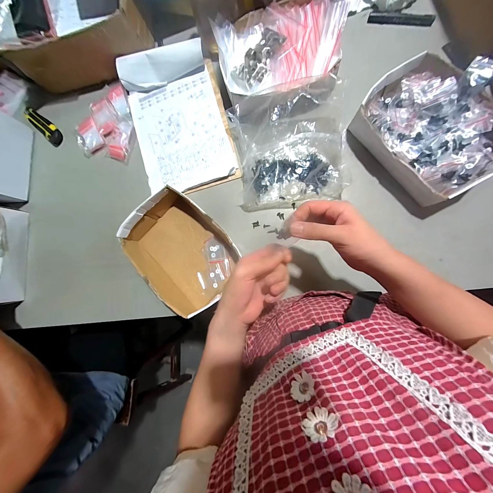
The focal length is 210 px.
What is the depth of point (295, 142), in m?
0.372
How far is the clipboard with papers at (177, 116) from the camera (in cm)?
49.9
